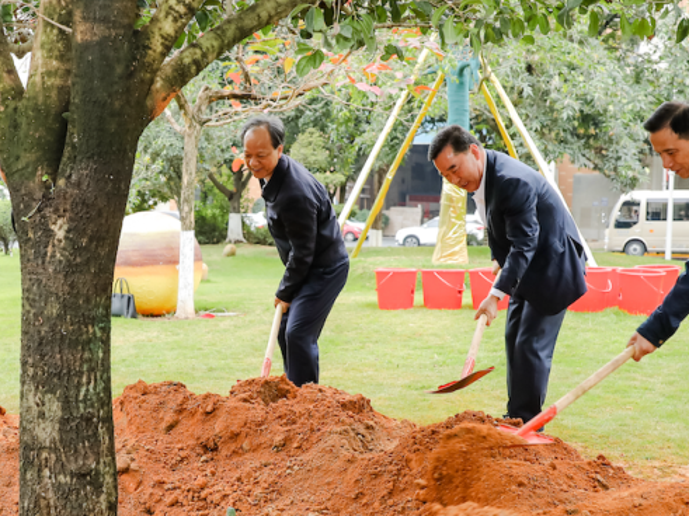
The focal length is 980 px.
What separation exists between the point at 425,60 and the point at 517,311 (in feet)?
28.9

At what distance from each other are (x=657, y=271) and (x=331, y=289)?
7.90m

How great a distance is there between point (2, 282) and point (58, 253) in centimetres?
1693

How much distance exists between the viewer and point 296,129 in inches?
1030

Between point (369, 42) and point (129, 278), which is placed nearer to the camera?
point (369, 42)

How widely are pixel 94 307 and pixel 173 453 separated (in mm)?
2184

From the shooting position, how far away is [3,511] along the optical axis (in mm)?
4105

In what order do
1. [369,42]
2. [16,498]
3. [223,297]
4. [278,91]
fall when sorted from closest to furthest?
[369,42] → [16,498] → [278,91] → [223,297]

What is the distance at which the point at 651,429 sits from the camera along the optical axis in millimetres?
6862

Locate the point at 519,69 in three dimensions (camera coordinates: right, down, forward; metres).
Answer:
(3.72, -4.04, 21.91)

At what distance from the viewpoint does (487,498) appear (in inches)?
160

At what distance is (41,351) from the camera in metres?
2.75

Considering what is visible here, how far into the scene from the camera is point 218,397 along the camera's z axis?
528cm

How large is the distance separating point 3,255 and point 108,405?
87.5ft

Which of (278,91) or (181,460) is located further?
(278,91)

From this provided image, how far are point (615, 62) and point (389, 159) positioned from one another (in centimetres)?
789

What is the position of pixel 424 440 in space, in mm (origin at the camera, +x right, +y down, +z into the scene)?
(355, 826, 4445)

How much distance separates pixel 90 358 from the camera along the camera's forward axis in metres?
2.77

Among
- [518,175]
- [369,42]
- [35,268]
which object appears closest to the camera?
[35,268]

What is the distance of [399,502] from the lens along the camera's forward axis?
409 centimetres

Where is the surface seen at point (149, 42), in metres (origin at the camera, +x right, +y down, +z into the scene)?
(-0.56, -0.62, 2.83)

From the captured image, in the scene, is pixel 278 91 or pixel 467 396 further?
pixel 278 91

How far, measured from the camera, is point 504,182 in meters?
5.51
